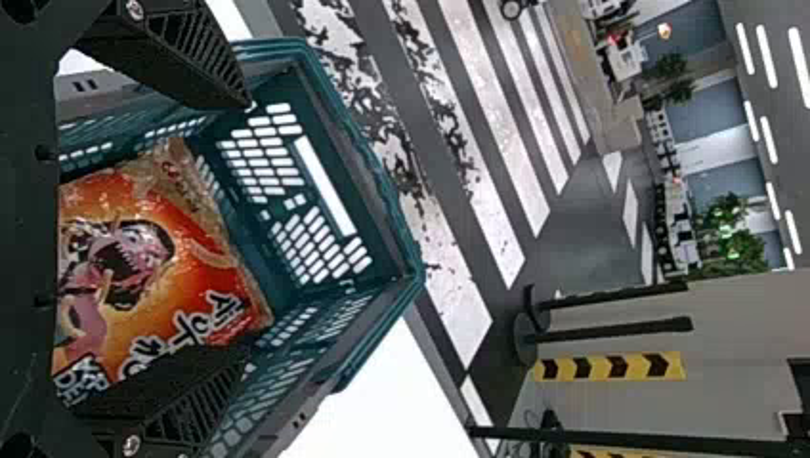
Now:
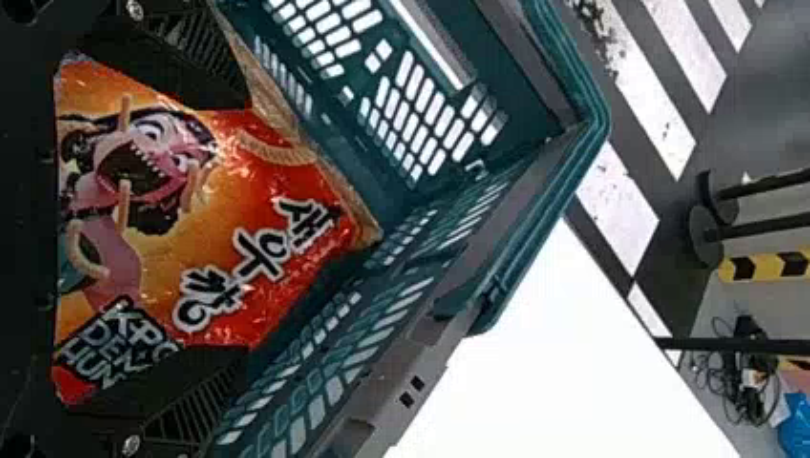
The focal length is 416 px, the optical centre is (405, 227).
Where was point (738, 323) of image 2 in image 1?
[544, 416]
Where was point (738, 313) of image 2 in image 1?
[545, 408]
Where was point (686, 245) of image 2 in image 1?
[511, 344]
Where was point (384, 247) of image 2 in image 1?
[273, 331]
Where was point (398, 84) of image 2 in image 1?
[305, 222]
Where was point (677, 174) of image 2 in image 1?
[509, 284]
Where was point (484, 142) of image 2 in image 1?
[355, 271]
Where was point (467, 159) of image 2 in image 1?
[342, 278]
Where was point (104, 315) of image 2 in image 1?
[73, 366]
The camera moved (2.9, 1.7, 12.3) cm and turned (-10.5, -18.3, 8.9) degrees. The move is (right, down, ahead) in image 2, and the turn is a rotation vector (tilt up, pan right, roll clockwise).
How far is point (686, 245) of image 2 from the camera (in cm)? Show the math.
In image 1: (511, 344)
Lens distortion: small
With the camera's turn undone = (511, 344) rotated by (10.5, 18.3, -8.9) degrees = (678, 245)
Disparity in x = 678 - 686 = -8 px, too small to triangulate
Depth: about 202.2 cm
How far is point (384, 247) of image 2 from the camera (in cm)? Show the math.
In image 1: (273, 331)
Lens distortion: small
With the camera's turn undone = (273, 331) rotated by (10.5, 18.3, -8.9) degrees = (422, 258)
Disparity in x = 422 - 384 = 38 px
Pixels from centre = 422 - 405 = 17 px
Depth = (focal length * move right - pixels from centre * move ahead) / disparity = (416 * 2.9 - 17 * 12.3) / 38 = (1206.4 - 209.1) / 38 = 997.3 / 38 = 26.2 cm
